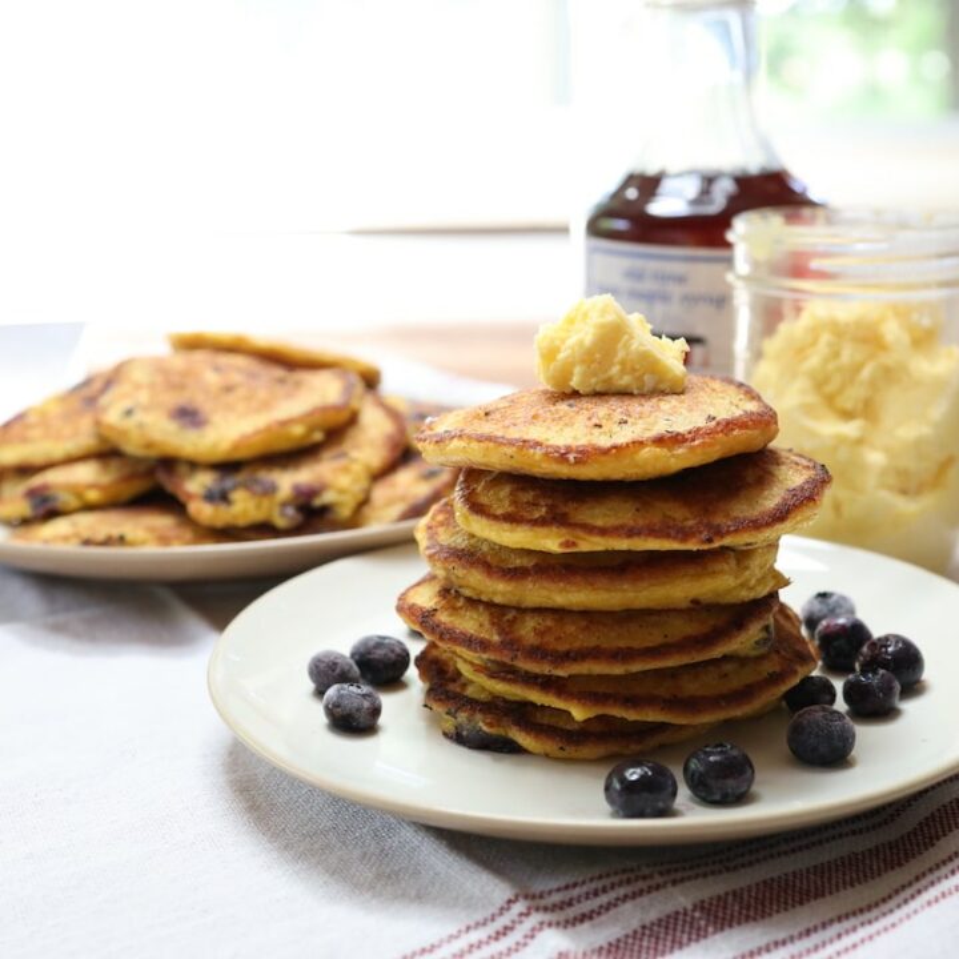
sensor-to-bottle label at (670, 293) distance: 26 inches
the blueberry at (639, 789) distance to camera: 16 inches
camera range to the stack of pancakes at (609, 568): 18 inches
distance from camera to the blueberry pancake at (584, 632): 18 inches
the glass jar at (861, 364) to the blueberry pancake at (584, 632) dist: 6 inches
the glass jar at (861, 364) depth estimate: 22 inches
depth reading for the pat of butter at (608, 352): 19 inches
